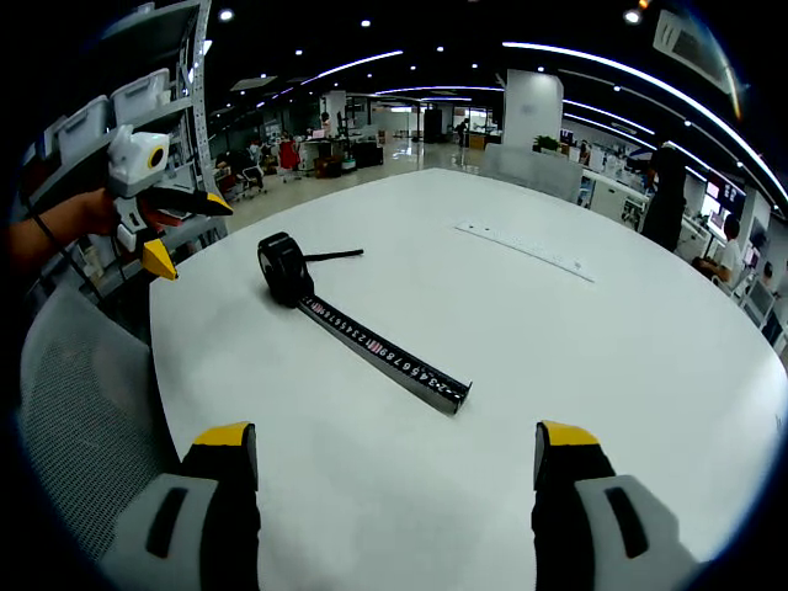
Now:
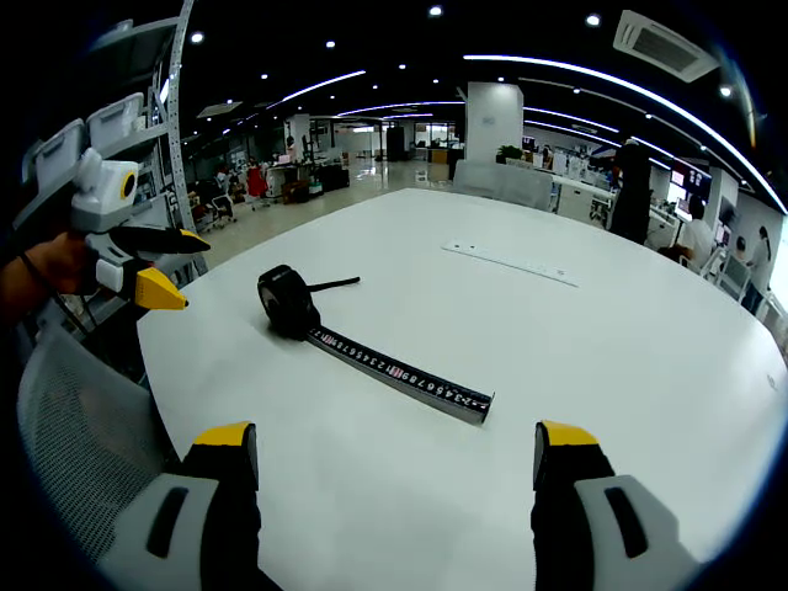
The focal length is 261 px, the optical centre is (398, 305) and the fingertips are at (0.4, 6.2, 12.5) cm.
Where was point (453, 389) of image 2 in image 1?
[429, 372]
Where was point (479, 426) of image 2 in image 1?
[451, 416]
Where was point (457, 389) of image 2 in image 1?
[433, 373]
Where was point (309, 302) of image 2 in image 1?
[303, 270]
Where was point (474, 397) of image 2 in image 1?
[450, 383]
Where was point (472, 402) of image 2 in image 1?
[446, 388]
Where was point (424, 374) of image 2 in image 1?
[401, 352]
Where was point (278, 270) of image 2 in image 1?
[277, 237]
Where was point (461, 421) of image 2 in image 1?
[432, 408]
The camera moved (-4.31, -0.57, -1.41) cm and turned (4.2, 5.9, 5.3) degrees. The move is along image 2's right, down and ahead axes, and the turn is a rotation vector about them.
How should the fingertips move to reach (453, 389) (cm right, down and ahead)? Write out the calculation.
Match in image 1: (429, 372)
Lens distortion: small
Corrected for the turn = (429, 372) rotated by (-4.2, -5.9, -5.3) degrees = (409, 390)
Parallax in x = 409 - 453 = -44 px
Pixels from centre = 409 - 398 = 11 px
Depth = (focal length * move right - pixels from centre * move ahead) / parallax = (261 * (-4.31) - 11 * (-1.41)) / (-44) = (-1124.91 - (-15.51)) / (-44) = -1109.4 / (-44) = 25.2 cm
Right of the camera: about 5.6 cm
Down from the camera: about 8.6 cm
Offset = (right, down, depth) - fingertips = (5.6, 8.6, 25.2) - (0.4, 6.2, 12.5) = (5.2, 2.4, 12.7) cm
Would closing now pinch that exact spot? no
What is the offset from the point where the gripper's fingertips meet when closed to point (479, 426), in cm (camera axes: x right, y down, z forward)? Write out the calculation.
Match in image 1: (451, 416)
Lens distortion: too large to triangulate
Depth: about 22.3 cm
Right of the camera: about 7.8 cm
Down from the camera: about 11.7 cm
Offset = (right, down, depth) - fingertips = (7.8, 11.7, 22.3) - (0.4, 6.2, 12.5) = (7.4, 5.5, 9.8) cm
Would closing now pinch that exact spot? no
